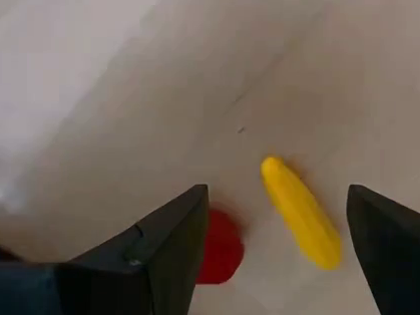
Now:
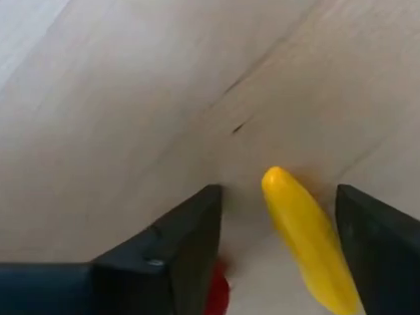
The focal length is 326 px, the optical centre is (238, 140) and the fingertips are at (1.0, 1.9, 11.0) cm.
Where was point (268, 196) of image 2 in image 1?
[266, 179]
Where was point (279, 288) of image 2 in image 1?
[280, 247]
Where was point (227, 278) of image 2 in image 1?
[240, 238]
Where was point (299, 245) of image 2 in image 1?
[291, 217]
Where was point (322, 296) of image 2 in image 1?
[310, 255]
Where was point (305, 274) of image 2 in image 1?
[297, 239]
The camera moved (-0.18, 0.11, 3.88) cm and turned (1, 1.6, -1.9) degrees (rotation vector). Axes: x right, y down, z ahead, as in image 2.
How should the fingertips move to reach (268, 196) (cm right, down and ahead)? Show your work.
In image 1: (266, 179)
Lens distortion: small, but the shift is too small to rely on once the turn is undone
Depth by eye ≈ 10.0 cm
Right of the camera = (x - centre x) · depth / focal length = (268 - 238) · 10.0 / 326 = 0.9 cm
Down from the camera = (y - centre y) · depth / focal length = (196 - 140) · 10.0 / 326 = 1.7 cm
From the fingertips = (right, down, depth) - fingertips = (0.9, 1.7, 10.0) - (1.0, 1.9, 11.0) = (-0.1, -0.2, -1.0) cm
Would the fingertips close on that exact spot? yes
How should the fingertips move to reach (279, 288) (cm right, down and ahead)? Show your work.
In image 1: (280, 247)
Lens distortion: small
With the camera's turn undone = (280, 247) rotated by (-1, -1.6, 1.9) degrees = (267, 254)
Disparity in y = 254 - 288 = -34 px
Pixels from centre = 254 - 140 = 114 px
Depth = (focal length · move down - pixels from centre · move ahead) / disparity = (326 · 0.11 - 114 · 3.88) / (-34) = (35.86 - 442.32) / (-34) = -406.46 / (-34) = 12.0 cm
Right of the camera = (x - centre x) · depth / focal length = (279 - 238) · 12.0 / 326 = 1.5 cm
Down from the camera = (y - centre y) · depth / focal length = (288 - 140) · 12.0 / 326 = 5.4 cm
From the fingertips = (right, down, depth) - fingertips = (1.5, 5.4, 12.0) - (1.0, 1.9, 11.0) = (0.5, 3.5, 1.0) cm
Would the fingertips close on that exact spot? no
